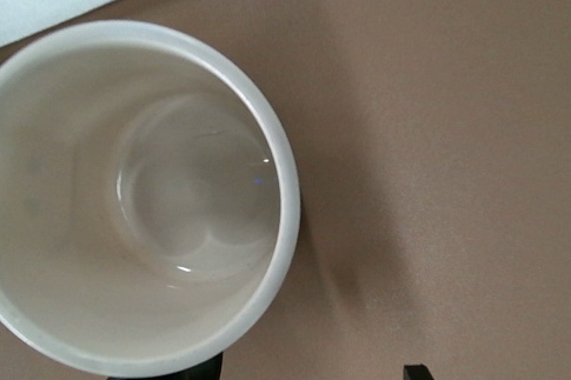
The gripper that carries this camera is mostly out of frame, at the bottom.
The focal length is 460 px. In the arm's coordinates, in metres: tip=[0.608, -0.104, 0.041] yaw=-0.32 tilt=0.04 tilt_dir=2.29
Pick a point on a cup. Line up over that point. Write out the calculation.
Cup: pixel (124, 194)
Where the gripper would land: (281, 329)
Error right in the picture: about -0.069 m
Error up in the picture: about 0.062 m
Picture right, in the arm's axes = (cos(yaw), sin(yaw)) = (cos(-0.32), sin(-0.32)) = (0.949, -0.315)
Picture up, in the arm's axes = (-sin(yaw), cos(yaw)) = (0.315, 0.949)
Move = error right * picture right + error up * picture up = -0.069 * (0.949, -0.315) + 0.062 * (0.315, 0.949) = (-0.046, 0.081) m
Goal = tip + move = (0.608, -0.104) + (-0.046, 0.081) = (0.562, -0.023) m
Length of the move = sqrt((-0.046)^2 + 0.081^2) = 0.093 m
Lined up before moving (within 0.02 m)? 0.093 >= 0.02, so no
